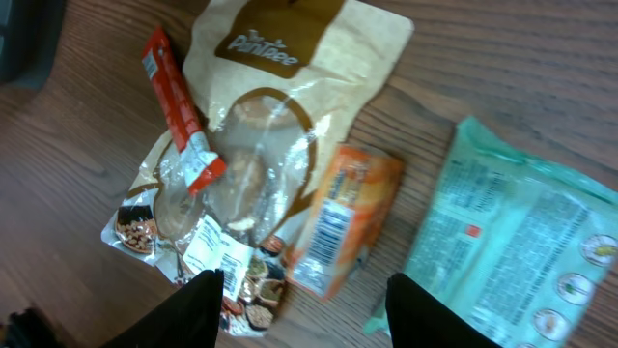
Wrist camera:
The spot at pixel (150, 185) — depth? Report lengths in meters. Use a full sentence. From the lens, the spot at pixel (150, 185) is about 0.244 m away.
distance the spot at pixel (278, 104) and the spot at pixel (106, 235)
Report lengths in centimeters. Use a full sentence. The distance from the spot at pixel (278, 104) to the spot at pixel (106, 235) is 17.1 cm.
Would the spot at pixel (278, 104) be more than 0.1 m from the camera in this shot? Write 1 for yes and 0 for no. 1
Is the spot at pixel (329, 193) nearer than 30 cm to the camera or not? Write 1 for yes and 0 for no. 1
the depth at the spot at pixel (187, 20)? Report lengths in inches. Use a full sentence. The spot at pixel (187, 20) has a depth from the camera of 10.0 in.
